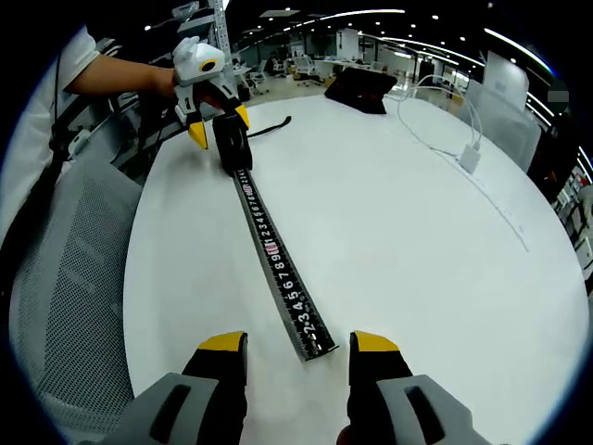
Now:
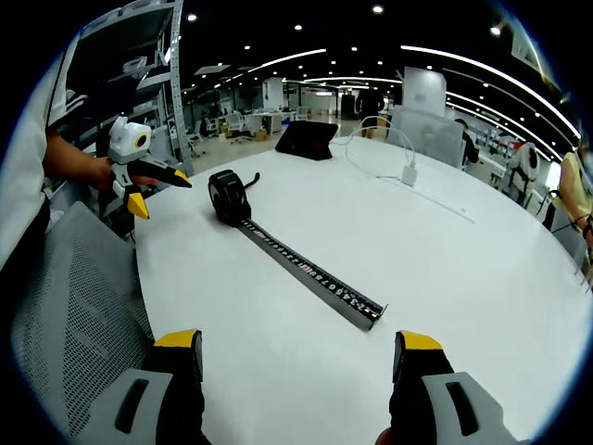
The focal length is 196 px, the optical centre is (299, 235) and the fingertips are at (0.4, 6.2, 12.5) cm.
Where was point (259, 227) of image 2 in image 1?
[252, 181]
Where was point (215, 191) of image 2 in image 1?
[216, 132]
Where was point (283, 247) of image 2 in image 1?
[264, 212]
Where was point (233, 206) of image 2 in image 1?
[232, 150]
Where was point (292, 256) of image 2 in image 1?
[266, 226]
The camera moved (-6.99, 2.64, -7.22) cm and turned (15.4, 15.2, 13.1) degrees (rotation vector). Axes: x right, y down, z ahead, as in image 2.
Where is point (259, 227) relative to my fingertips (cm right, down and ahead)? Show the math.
Same point in image 1: (252, 181)
Lens distortion: small
With the camera's turn undone = (252, 181) rotated by (-15.4, -15.2, -13.1) degrees = (188, 251)
Shift in x = 188 - 259 = -71 px
Pixels from centre = 188 - 299 = -111 px
Depth = (focal length * move right - pixels from centre * move ahead) / shift = (196 * (-6.99) - (-111) * (-7.22)) / (-71) = (-1370.04 - 801.42) / (-71) = -2171.46 / (-71) = 30.6 cm
Right of the camera = (x - centre x) * depth / focal length = (259 - 299) * 30.6 / 196 = -6.2 cm
Down from the camera = (y - centre y) * depth / focal length = (227 - 235) * 30.6 / 196 = -1.2 cm
From the fingertips = (right, down, depth) - fingertips = (-6.2, -1.2, 30.6) - (0.4, 6.2, 12.5) = (-6.6, -7.4, 18.1) cm
Between the fingers? no
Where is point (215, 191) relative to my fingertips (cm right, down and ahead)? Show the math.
Same point in image 1: (216, 132)
Lens distortion: too large to triangulate
Depth ≈ 30.6 cm
Right of the camera ≈ -14.2 cm
Down from the camera ≈ -7.5 cm
From the fingertips = (right, down, depth) - fingertips = (-14.2, -7.5, 30.6) - (0.4, 6.2, 12.5) = (-14.6, -13.7, 18.1) cm
Between the fingers? no
